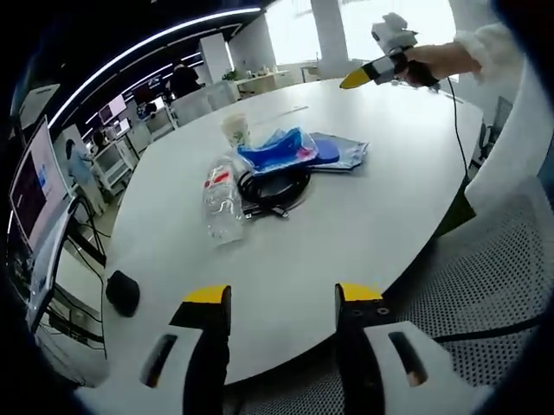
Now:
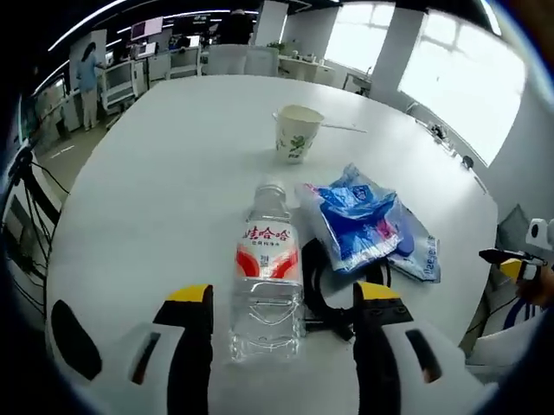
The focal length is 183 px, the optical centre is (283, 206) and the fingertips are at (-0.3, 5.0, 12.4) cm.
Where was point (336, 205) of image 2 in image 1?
[248, 148]
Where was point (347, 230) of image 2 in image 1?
[265, 158]
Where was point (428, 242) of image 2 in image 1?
[356, 148]
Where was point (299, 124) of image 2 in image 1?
[232, 124]
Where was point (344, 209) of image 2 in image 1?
[255, 148]
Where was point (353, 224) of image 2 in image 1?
[268, 154]
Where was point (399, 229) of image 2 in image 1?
[316, 147]
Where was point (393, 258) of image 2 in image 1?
[314, 165]
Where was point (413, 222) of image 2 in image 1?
[337, 141]
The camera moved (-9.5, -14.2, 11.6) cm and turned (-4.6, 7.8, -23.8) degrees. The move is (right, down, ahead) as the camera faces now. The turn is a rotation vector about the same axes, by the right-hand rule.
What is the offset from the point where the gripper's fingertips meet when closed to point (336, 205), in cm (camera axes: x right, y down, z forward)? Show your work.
In image 1: (248, 148)
Lens distortion: small
Corrected for the turn = (248, 148) rotated by (4.6, -7.8, 23.8) degrees = (252, 115)
Disparity in y = 115 - 205 = -90 px
Pixels from centre = 115 - 206 = -91 px
Depth = (focal length · move down - pixels from centre · move ahead) / disparity = (183 · (-14.2) - (-91) · 11.6) / (-90) = (-2598.6 - (-1055.6)) / (-90) = -1543 / (-90) = 17.1 cm
Right of the camera = (x - centre x) · depth / focal length = (336 - 283) · 17.1 / 183 = 5.0 cm
Down from the camera = (y - centre y) · depth / focal length = (205 - 206) · 17.1 / 183 = -0.1 cm
Offset = (right, down, depth) - fingertips = (5.0, -0.1, 17.1) - (-0.3, 5.0, 12.4) = (5.3, -5.1, 4.7) cm
Between the fingers? no
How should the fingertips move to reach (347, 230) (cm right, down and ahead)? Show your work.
In image 1: (265, 158)
Lens distortion: small
Corrected for the turn = (265, 158) rotated by (4.6, -7.8, 23.8) degrees = (264, 133)
Disparity in y = 133 - 230 = -97 px
Pixels from centre = 133 - 206 = -73 px
Depth = (focal length · move down - pixels from centre · move ahead) / disparity = (183 · (-14.2) - (-73) · 11.6) / (-97) = (-2598.6 - (-846.8)) / (-97) = -1751.8 / (-97) = 18.1 cm
Right of the camera ≈ 6.7 cm
Down from the camera ≈ 2.5 cm
Offset = (right, down, depth) - fingertips = (6.7, 2.5, 18.1) - (-0.3, 5.0, 12.4) = (7.0, -2.5, 5.7) cm
Between the fingers? no
